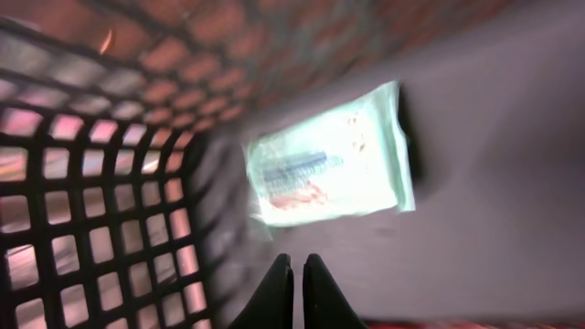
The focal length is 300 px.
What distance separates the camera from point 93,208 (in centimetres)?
23.0

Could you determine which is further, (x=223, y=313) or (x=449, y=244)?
(x=223, y=313)

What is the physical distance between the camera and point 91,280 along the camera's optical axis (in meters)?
0.222

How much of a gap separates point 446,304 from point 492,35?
0.551ft

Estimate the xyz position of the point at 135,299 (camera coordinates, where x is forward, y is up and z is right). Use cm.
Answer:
(24.2, -11.1, -13.1)

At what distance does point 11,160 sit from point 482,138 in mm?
296

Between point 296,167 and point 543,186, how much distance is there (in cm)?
15.3

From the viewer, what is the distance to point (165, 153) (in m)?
0.276

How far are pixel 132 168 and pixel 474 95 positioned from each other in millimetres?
264

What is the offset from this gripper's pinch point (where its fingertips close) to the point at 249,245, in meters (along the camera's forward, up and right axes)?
(0.172, -0.039, -0.040)

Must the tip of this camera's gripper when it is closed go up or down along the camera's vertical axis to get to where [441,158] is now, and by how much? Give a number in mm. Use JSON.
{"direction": "up", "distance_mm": 38}

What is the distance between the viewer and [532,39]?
16.1 cm

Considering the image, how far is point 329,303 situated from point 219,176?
0.231 meters

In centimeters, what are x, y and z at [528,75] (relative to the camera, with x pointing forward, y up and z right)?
(16.5, 5.0, 13.1)

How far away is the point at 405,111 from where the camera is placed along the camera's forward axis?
0.650 feet

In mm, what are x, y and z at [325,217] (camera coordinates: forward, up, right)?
(223, -39, 23)

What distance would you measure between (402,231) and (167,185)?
21.0 centimetres

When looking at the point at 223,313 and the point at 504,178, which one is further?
the point at 223,313

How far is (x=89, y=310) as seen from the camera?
21.7 centimetres

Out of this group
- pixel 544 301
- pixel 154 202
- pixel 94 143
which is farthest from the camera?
pixel 154 202

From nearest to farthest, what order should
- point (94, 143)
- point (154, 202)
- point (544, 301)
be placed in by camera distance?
point (544, 301) → point (94, 143) → point (154, 202)

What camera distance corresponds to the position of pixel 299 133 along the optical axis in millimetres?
230

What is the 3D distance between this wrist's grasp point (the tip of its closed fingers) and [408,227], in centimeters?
13.3

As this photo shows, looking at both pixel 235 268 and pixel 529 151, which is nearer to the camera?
pixel 529 151

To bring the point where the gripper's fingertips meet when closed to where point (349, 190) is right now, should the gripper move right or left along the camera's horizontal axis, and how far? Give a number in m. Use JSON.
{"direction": "right", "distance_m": 0.039}

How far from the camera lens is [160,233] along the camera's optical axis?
26.7cm

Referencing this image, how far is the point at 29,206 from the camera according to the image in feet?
0.652
